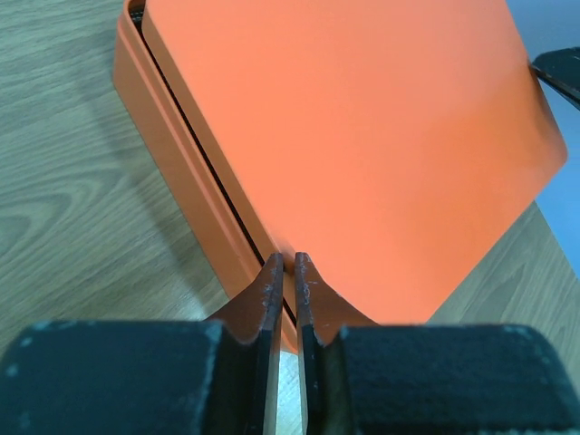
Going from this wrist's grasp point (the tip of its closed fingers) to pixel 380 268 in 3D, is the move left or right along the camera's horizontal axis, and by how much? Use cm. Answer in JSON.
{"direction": "right", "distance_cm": 4.5}

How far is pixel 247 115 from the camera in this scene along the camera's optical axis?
0.509 feet

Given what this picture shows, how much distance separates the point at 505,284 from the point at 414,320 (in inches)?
9.22

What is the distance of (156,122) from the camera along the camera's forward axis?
18.1 cm

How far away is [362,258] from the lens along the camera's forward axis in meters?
0.173

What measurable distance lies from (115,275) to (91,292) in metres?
0.014

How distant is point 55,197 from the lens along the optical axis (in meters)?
0.183

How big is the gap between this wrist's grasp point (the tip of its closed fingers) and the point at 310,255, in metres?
0.013

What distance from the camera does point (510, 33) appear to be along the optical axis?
0.967ft

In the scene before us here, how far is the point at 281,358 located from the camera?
0.226 meters

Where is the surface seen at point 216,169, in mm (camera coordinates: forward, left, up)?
(156, 34, 22)

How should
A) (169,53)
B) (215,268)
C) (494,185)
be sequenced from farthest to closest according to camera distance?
(494,185), (215,268), (169,53)

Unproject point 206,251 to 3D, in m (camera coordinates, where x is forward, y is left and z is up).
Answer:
(0.211, 0.052, -0.019)

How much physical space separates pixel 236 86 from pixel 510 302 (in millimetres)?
348

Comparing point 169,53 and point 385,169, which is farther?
point 385,169

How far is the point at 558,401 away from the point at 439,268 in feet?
0.591

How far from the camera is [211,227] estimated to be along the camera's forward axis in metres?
0.187

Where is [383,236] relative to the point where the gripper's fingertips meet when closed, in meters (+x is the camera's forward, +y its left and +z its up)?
(0.032, -0.048, 0.009)

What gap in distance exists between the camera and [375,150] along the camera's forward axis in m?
0.189

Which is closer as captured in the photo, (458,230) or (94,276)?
(94,276)

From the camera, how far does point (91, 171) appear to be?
19.4 centimetres

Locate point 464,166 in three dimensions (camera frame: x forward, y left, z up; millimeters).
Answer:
(229, -112, 35)

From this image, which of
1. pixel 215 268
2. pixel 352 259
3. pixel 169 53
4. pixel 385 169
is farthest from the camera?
pixel 215 268

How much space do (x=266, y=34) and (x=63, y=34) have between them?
0.123m

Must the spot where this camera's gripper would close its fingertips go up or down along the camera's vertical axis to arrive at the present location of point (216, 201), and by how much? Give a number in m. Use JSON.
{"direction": "up", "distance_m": 0.027}

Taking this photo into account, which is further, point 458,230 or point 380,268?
point 458,230

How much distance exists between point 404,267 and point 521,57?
23.9cm
